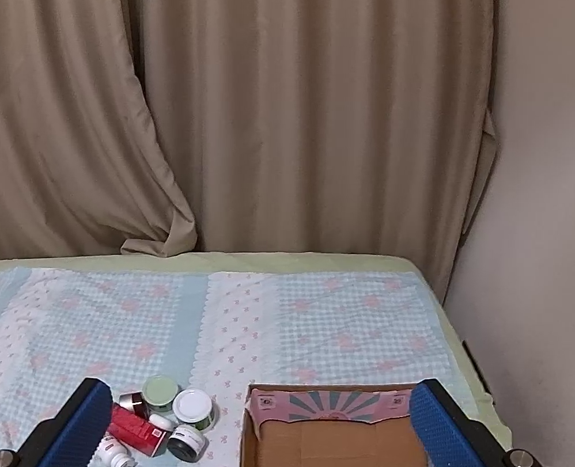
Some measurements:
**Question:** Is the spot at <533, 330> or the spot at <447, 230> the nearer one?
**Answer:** The spot at <533, 330>, by the look of it.

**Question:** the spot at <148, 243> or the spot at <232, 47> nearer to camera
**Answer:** The spot at <232, 47> is closest.

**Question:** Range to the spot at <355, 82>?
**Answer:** The camera is 80.5cm from the spot at <355, 82>.

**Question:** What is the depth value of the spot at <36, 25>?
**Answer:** Depth: 54.2cm.

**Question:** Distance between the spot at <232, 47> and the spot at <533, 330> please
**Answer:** About 94.8cm.

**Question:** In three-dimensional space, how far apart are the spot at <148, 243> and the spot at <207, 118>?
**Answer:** They're about 41.4cm apart.

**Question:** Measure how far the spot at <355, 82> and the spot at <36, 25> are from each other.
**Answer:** ~76.5cm

